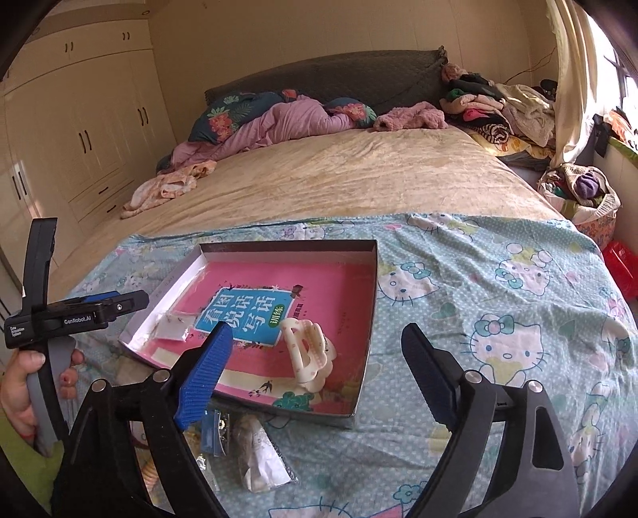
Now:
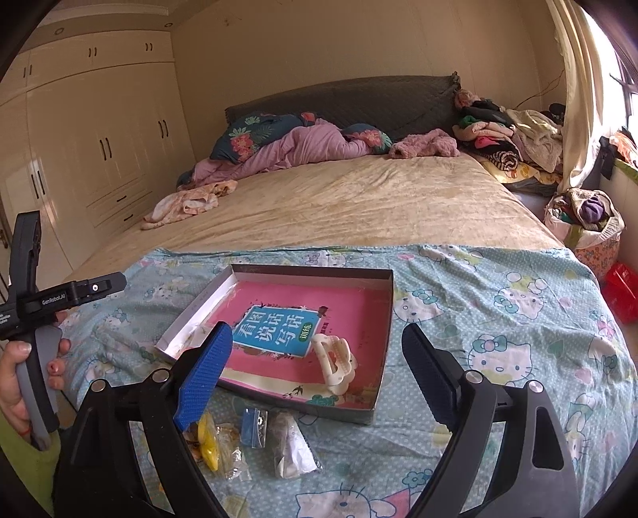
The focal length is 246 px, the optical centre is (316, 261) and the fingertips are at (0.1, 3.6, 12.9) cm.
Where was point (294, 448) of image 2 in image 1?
[260, 458]
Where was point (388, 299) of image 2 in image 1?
[371, 273]
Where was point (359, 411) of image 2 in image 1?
[335, 417]
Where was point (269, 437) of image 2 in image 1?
[233, 443]
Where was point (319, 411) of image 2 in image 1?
[291, 413]
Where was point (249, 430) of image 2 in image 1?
[209, 435]
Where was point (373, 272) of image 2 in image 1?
[354, 244]
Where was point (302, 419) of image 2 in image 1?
[272, 421]
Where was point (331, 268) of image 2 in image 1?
[308, 241]
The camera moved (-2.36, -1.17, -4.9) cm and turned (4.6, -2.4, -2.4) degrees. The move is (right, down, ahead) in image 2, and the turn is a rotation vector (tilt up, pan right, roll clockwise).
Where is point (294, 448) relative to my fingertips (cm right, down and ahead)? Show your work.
In image 1: (260, 458)
Lens distortion: too large to triangulate
Depth: about 18.1 cm
Right of the camera: about -2.2 cm
Down from the camera: about 17.6 cm
From the fingertips = (right, down, depth) - fingertips = (-2.2, 17.6, 18.1) - (0.1, 3.6, 12.9) = (-2.3, 14.0, 5.2) cm
Would closing now pinch that exact spot? no
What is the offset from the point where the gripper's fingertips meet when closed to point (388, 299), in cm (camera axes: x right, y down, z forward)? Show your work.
In image 1: (371, 273)
Lens distortion: small
With the camera's turn undone = (371, 273) rotated by (-4.6, 2.4, 2.4) degrees = (381, 296)
Shift in x = 381 - 388 = -7 px, too small to triangulate
Depth: about 35.4 cm
Right of the camera: about 10.7 cm
Down from the camera: about 5.6 cm
From the fingertips = (right, down, depth) - fingertips = (10.7, 5.6, 35.4) - (0.1, 3.6, 12.9) = (10.6, 2.0, 22.5) cm
Would closing now pinch that exact spot? no
